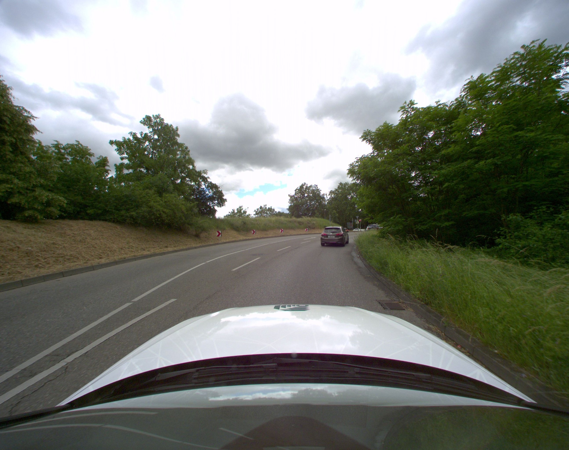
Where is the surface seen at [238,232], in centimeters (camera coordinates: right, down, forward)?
(-625, 106, 2676)

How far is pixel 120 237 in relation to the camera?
40.4 ft

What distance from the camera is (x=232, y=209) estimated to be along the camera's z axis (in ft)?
183

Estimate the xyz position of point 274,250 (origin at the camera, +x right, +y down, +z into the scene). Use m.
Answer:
(-0.89, 1.64, 13.21)

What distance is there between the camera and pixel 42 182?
401 inches

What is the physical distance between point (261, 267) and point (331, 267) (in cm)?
255

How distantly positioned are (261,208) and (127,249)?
169ft

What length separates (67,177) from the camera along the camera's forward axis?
12184 mm

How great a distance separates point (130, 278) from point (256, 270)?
12.1 feet

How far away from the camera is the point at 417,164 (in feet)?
28.3

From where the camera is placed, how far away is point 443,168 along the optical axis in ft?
24.1

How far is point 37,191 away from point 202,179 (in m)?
16.3

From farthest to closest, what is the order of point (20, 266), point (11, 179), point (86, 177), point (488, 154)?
point (86, 177)
point (11, 179)
point (20, 266)
point (488, 154)

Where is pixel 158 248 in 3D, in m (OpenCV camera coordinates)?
(-8.27, 1.57, 13.54)

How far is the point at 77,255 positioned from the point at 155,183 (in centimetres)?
915

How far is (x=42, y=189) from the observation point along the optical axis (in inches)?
398

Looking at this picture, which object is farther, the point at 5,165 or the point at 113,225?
the point at 113,225

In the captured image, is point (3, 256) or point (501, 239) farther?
point (3, 256)

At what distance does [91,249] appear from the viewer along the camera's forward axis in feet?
32.3

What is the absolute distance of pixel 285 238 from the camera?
25034mm

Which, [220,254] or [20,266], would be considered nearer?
[20,266]

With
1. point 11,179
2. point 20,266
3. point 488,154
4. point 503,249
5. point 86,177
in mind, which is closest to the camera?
point 503,249

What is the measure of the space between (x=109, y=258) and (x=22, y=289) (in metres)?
4.02
